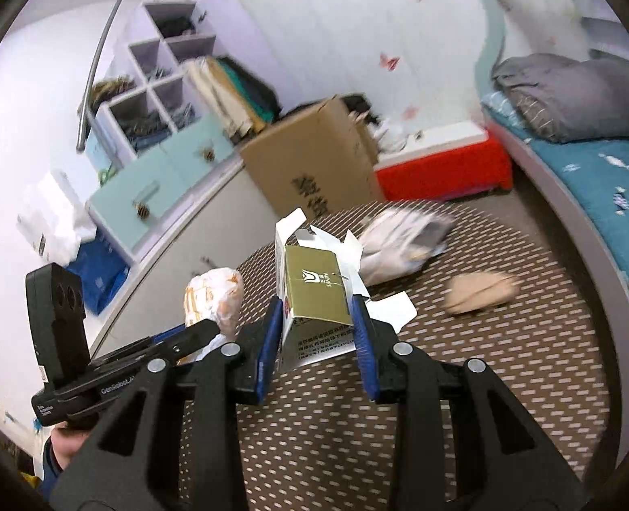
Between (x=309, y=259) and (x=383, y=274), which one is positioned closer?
(x=309, y=259)

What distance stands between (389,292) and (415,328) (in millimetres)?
56

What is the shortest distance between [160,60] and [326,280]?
1460mm

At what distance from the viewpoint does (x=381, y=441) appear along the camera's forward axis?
0.152m

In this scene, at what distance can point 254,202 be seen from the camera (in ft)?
3.622

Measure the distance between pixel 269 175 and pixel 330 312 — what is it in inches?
41.30

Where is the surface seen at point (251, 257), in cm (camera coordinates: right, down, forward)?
(-12.2, 0.4, 47.0)

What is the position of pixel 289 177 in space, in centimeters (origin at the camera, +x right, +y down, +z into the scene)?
(-10.8, -33.6, 104.3)

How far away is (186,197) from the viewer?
898 mm

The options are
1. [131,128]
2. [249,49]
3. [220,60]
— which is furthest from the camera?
[249,49]

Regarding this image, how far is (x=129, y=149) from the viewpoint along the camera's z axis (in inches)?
26.46

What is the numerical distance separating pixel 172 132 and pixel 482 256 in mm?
1131

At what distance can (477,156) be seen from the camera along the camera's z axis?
1032mm

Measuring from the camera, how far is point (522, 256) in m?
0.191

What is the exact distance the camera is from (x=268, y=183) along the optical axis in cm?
109.1

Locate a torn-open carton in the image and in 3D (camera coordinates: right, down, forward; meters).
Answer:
(315, 298), at (0.001, 0.018, 0.104)

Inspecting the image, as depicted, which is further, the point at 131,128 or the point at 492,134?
the point at 492,134

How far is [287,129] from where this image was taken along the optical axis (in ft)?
2.870
